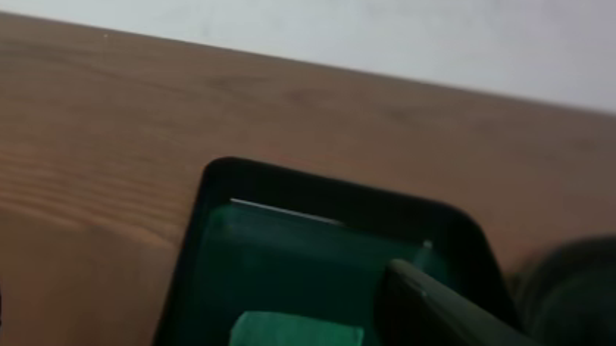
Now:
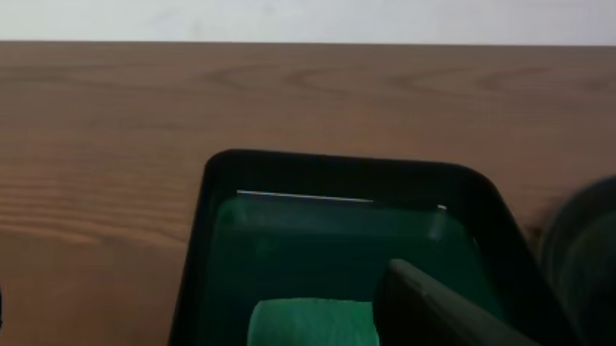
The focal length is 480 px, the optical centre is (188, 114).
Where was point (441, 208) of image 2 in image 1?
[428, 243]
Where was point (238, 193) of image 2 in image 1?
[232, 201]
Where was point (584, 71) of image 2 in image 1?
[571, 130]
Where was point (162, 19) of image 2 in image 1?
[172, 17]
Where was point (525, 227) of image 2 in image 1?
[506, 273]
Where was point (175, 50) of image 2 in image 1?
[180, 50]
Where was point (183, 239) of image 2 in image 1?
[170, 239]
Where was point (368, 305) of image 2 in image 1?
[349, 328]
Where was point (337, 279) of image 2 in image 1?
[319, 299]
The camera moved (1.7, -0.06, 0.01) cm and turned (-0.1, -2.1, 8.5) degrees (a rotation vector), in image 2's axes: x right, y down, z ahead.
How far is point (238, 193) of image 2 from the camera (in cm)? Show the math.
Same point in image 1: (232, 201)
Lens distortion: small
With the camera's turn undone = (232, 201) rotated by (0.1, 2.1, -8.5) degrees = (262, 192)
Shift in x = 262 - 238 = 24 px
Pixels from centre = 262 - 188 = 74 px
Depth = (focal length × move right - pixels from centre × move ahead) / shift = (480 × 1.7 - 74 × 0.01) / 24 = (816 - 0.74) / 24 = 815.26 / 24 = 34.0 cm
